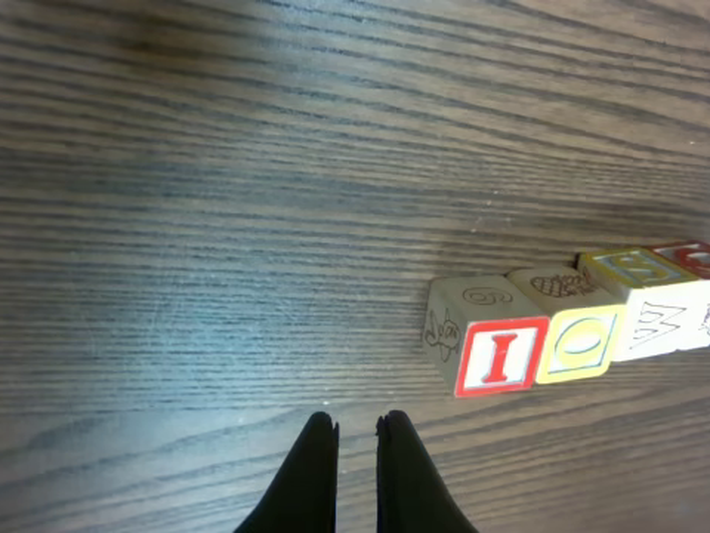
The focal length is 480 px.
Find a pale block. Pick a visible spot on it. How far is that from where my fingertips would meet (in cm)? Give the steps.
Where the fingertips would meet: at (345, 438), depth ≈ 9.5 cm
Pale block: at (656, 287), depth ≈ 16.2 cm
Forward = object depth - fingertip depth = 16.2 - 9.5 = 6.7 cm
Right of the fingertips ≈ 10.5 cm
Down from the fingertips ≈ -2.7 cm
Straight-line distance = √(forward² + right² + down²) = √(6.7² + 10.5² + (-2.7)²) = 12.7 cm
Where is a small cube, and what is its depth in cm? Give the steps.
Pixel: (583, 310)
Edge pixels: (559, 267), (588, 377)
Size in the image = √((588 - 559)² + (377 - 267)²) = 114 px
True size ≈ 4.1 cm
Depth = focal length · true size / size in the image = 480 · 4.1 / 114 = 17.3 cm
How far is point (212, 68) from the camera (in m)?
0.128
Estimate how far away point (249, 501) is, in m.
0.202
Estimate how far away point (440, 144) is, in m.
0.152
